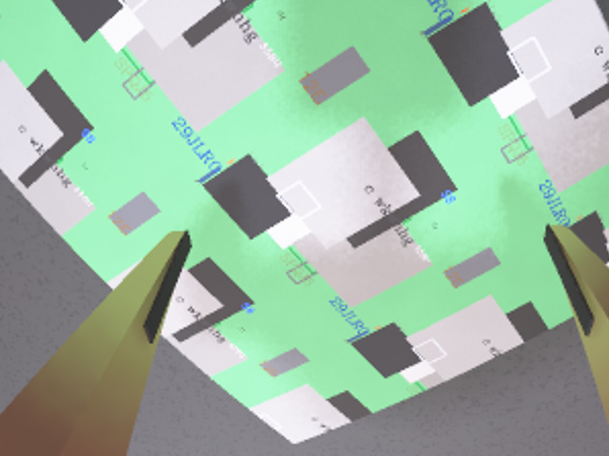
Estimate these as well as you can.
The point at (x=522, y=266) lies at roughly 6.5 inches from the camera.
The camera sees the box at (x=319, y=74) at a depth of 5.4 inches.
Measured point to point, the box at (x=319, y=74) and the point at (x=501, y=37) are 1.9 inches apart.
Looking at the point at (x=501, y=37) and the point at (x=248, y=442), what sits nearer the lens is the point at (x=501, y=37).
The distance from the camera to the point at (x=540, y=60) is 5.1 inches.
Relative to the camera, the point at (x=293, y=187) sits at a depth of 6.1 inches.
